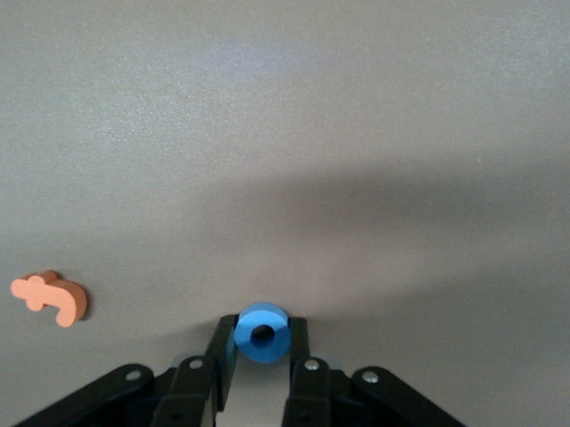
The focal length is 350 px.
depth of the spot at pixel [152, 141]: 14.7 cm.
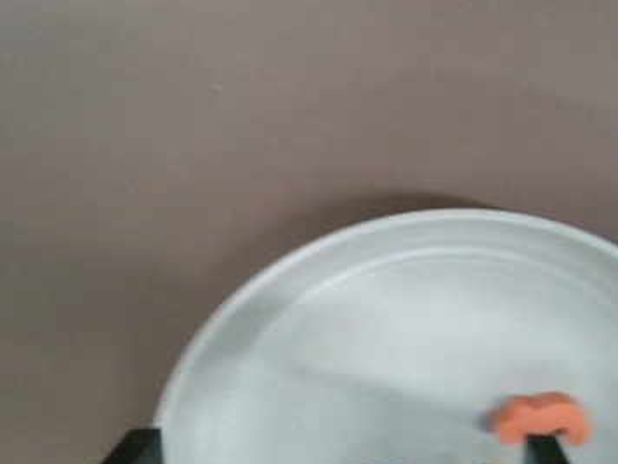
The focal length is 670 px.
depth of the spot at pixel [46, 155]: 23.4 cm.
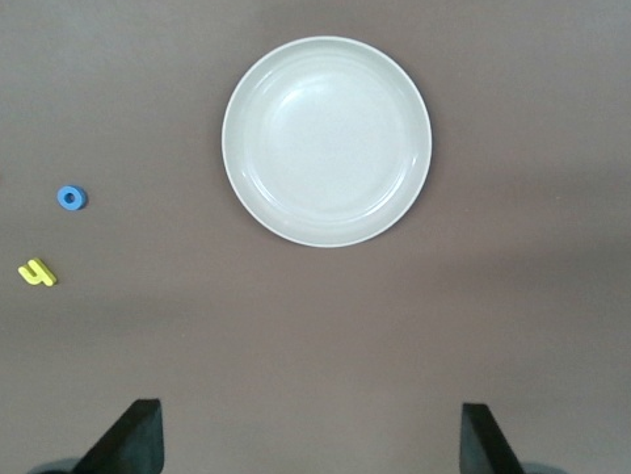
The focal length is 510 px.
depth of the spot at pixel [257, 288]: 55.3 cm.
